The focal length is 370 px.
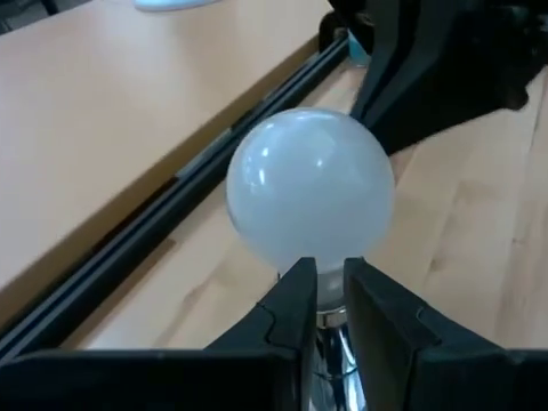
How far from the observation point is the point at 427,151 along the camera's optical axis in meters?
0.333

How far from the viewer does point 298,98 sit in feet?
1.419

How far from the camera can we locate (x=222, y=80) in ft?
1.642

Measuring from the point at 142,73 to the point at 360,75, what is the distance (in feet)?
1.066

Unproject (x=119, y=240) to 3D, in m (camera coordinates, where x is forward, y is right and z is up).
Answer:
(0.288, -0.117, -0.027)

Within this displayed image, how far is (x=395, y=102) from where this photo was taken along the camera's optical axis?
0.151m

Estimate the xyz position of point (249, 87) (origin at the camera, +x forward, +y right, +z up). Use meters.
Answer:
(0.472, -0.030, 0.149)

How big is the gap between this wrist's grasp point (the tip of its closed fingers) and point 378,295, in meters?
0.032

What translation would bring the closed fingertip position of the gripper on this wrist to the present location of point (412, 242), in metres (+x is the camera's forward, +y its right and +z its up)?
(0.153, 0.084, -0.007)

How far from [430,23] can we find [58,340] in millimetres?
281

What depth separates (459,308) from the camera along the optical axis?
0.219m

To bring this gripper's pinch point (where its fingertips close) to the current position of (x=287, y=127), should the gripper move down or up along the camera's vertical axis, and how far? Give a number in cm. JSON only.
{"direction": "up", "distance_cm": 4.7}

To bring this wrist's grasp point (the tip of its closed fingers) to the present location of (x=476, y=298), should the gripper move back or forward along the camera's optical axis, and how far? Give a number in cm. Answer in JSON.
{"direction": "forward", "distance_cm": 11.3}

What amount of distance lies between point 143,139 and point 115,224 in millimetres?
115

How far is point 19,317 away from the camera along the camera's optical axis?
11.32 inches

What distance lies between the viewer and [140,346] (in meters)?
0.240

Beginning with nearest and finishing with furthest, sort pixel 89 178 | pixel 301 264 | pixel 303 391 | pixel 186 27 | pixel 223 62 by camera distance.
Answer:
pixel 303 391, pixel 301 264, pixel 89 178, pixel 223 62, pixel 186 27

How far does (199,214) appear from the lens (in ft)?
1.060

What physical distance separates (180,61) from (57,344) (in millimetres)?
454

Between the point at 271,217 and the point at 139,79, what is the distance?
51.2 centimetres

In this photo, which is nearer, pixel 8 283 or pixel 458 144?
pixel 8 283

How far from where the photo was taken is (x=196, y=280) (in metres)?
0.271

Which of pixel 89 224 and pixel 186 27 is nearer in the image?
pixel 89 224

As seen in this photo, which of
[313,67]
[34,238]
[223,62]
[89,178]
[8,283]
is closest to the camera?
[8,283]

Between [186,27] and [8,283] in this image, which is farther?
[186,27]

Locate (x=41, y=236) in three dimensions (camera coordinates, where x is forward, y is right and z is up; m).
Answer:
(0.324, -0.197, -0.027)

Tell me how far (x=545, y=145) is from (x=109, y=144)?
0.439 m
